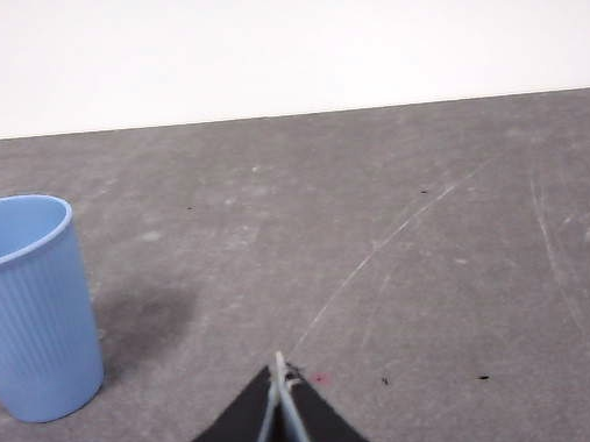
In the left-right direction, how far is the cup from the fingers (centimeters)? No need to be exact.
12 to the left
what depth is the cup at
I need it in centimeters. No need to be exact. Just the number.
24
